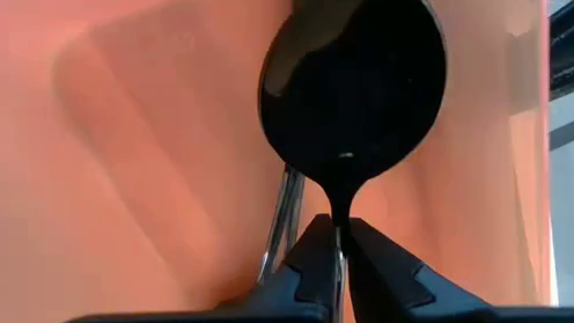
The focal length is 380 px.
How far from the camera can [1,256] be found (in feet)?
0.48

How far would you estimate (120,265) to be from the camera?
15.5 centimetres

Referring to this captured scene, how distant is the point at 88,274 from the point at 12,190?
0.140 ft

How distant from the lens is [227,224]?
0.500 feet

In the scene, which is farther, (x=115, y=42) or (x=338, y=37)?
(x=115, y=42)

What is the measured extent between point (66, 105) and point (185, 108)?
3.8cm

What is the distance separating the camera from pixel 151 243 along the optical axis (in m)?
0.15

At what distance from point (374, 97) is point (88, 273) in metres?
0.13

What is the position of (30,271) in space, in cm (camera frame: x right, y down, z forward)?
(-9.9, 4.3, 15.1)

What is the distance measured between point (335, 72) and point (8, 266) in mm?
146

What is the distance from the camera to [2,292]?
0.503 feet

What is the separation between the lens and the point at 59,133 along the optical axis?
131mm

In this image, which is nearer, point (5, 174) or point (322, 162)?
point (322, 162)

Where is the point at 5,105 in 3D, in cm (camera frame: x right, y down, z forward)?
(-9.0, -1.8, 12.6)

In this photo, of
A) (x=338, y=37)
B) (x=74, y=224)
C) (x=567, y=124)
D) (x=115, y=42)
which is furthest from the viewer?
(x=567, y=124)

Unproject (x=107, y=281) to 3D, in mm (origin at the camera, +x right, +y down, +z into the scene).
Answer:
(-73, 49, 157)

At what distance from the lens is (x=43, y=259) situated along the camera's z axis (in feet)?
0.49

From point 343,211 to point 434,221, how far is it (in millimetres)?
78

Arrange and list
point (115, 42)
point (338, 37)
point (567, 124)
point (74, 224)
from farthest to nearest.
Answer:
point (567, 124)
point (74, 224)
point (115, 42)
point (338, 37)

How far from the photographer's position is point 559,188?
1.27m

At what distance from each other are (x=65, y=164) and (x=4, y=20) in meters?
0.05

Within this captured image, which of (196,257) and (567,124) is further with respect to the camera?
(567,124)

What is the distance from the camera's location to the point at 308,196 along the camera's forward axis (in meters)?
0.15
